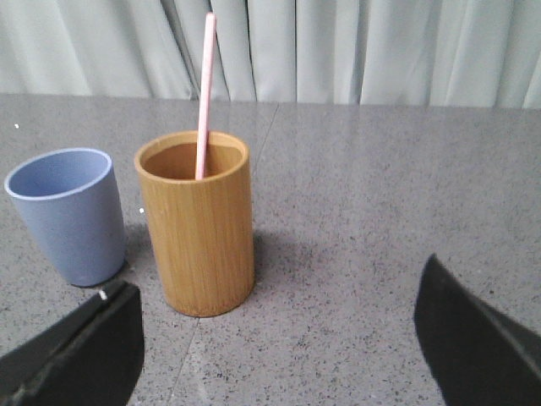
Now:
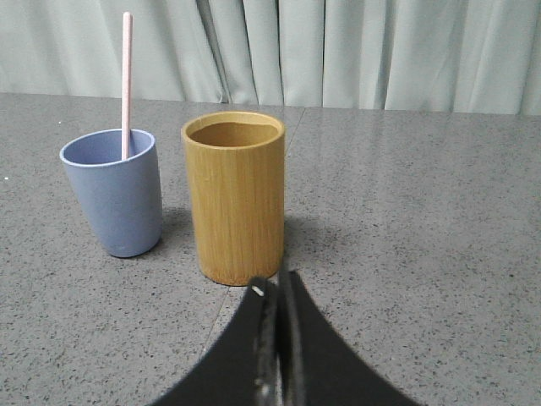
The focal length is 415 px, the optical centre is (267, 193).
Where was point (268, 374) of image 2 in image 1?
on the gripper
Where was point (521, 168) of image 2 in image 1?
[499, 168]
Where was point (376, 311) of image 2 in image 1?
[354, 340]
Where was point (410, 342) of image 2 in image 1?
[390, 376]
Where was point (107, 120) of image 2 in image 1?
[68, 122]
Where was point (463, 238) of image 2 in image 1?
[442, 251]
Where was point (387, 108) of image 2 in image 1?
[363, 103]
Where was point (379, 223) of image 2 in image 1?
[357, 236]
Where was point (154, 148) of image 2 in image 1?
[111, 171]
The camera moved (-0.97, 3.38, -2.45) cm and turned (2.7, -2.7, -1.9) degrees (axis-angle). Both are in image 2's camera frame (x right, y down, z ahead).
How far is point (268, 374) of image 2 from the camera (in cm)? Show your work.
In image 1: it moves with the camera, so can't triangulate
Depth: about 7.1 cm
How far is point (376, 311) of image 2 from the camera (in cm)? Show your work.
In image 1: (354, 340)
Lens distortion: small
Without the rotation = (354, 340) rotated by (-2.7, 2.7, 1.9) degrees = (371, 367)
Disparity in y = 367 - 311 = 56 px
Pixels from centre = 367 - 193 = 174 px
Depth = (focal length * move down - pixels from centre * move ahead) / disparity = (415 * 3.38 - 174 * (-2.45)) / 56 = (1402.7 - (-426.3)) / 56 = 1829 / 56 = 32.7 cm
